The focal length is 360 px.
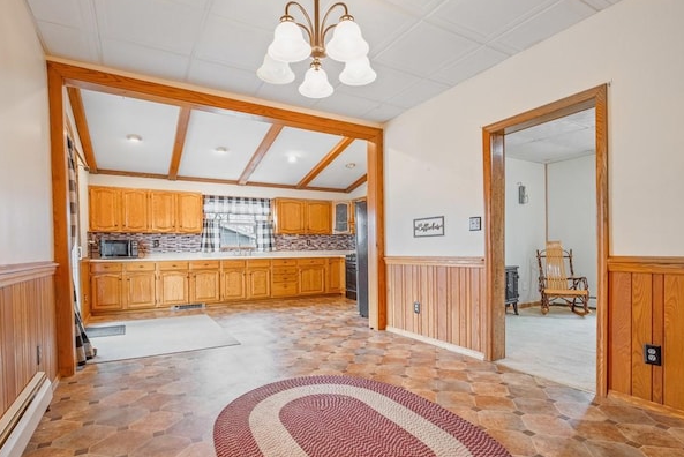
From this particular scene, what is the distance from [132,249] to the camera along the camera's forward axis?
20.3 ft

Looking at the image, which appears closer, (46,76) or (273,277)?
(46,76)

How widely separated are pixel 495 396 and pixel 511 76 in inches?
99.1

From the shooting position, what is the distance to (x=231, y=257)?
6.70 meters

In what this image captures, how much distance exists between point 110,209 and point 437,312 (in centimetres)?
554

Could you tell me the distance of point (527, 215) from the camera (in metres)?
6.01

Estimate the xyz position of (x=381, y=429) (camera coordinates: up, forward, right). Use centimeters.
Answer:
(-111, 196, 22)

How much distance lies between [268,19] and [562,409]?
3189 mm

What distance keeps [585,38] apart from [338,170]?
495 cm

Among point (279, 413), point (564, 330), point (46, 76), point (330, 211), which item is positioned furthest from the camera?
point (330, 211)

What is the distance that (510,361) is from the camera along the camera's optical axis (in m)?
3.10

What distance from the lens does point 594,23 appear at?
2442mm

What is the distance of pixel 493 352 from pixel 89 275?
5781 millimetres

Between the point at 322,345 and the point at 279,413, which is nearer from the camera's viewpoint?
the point at 279,413

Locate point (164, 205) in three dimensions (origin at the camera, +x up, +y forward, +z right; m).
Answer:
(0.41, 6.51, -3.21)

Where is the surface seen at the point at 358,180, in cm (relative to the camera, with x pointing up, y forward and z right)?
(103, 773, 35)

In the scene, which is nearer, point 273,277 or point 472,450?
point 472,450

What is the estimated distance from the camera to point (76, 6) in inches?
92.1

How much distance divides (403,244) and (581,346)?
2.07m

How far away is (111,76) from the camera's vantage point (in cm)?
309

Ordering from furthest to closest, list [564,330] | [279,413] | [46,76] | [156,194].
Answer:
1. [156,194]
2. [564,330]
3. [46,76]
4. [279,413]

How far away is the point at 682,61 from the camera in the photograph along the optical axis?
205 centimetres

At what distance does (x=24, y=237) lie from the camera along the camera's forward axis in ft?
7.10
